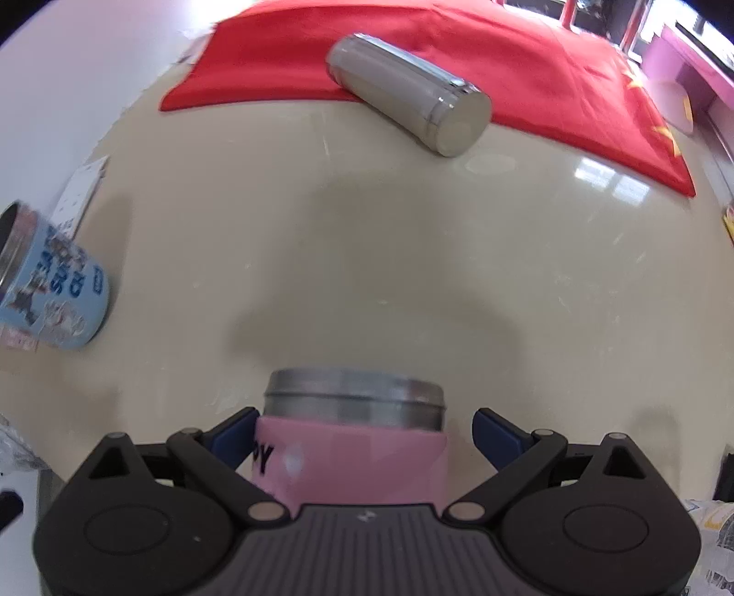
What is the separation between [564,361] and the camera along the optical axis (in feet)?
0.62

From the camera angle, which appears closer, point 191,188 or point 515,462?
point 515,462

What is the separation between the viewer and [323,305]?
0.691ft

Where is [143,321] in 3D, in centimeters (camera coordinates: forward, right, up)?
(21.6, -17.0, 0.5)

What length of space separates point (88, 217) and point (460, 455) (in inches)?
16.38

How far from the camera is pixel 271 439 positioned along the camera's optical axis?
0.10m

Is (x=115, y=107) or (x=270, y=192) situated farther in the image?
(x=115, y=107)

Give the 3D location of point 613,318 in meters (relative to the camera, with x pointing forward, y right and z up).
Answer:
(0.196, 0.171, 0.007)

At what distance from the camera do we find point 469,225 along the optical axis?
0.732 ft

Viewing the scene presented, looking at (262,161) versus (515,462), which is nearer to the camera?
(515,462)

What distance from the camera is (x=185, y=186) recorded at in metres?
0.26

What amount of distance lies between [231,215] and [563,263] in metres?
0.25

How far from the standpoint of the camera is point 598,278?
0.675 ft

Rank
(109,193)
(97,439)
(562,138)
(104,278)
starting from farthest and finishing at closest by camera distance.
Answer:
(109,193) → (562,138) → (104,278) → (97,439)

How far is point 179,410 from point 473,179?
26.8cm

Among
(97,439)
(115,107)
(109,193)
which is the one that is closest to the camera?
(97,439)

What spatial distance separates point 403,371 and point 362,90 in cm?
24.0

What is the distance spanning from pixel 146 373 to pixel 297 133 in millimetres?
235

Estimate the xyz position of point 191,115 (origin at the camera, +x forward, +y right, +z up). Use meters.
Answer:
(0.299, -0.206, 0.247)

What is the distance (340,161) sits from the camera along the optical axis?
24.9 centimetres

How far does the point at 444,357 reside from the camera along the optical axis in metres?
0.20

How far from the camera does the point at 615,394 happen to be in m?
0.18

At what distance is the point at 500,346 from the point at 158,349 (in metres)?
0.23
